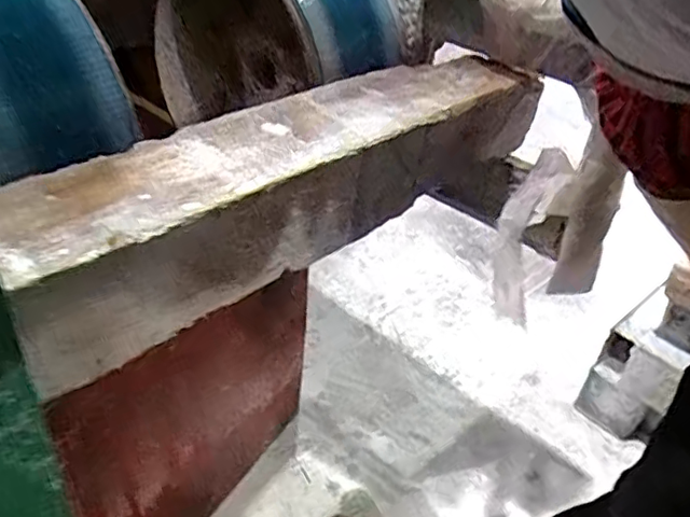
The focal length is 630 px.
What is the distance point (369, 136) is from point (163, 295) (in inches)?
7.88

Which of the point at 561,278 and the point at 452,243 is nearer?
the point at 561,278

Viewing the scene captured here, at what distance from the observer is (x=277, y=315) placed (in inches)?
33.95

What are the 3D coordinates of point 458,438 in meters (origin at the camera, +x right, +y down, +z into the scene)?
(0.189, 0.301, 1.065)

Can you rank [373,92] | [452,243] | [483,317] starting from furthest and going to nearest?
1. [452,243]
2. [483,317]
3. [373,92]

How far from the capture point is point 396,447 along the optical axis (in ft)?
3.40

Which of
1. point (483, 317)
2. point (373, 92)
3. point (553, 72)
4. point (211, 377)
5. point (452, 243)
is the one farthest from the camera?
point (452, 243)

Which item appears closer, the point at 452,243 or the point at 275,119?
the point at 275,119

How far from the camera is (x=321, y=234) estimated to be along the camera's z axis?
482 mm

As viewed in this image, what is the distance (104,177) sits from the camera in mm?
386

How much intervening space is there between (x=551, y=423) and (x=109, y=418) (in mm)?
777

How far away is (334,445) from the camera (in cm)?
102.2

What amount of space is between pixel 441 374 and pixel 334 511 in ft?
1.15

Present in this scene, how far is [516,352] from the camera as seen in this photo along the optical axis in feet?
4.00

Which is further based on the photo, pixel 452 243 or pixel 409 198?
pixel 452 243

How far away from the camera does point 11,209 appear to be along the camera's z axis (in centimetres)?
34.9

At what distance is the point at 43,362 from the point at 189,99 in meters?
0.52

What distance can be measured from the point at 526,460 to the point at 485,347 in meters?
0.25

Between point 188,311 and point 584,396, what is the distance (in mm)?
885

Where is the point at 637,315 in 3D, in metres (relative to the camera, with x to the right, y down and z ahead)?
(0.465, 0.090, 1.029)

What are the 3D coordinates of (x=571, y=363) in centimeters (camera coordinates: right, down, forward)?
(42.0, 19.5, 119.3)

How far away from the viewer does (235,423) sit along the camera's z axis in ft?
2.85

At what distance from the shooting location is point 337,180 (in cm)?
46.5
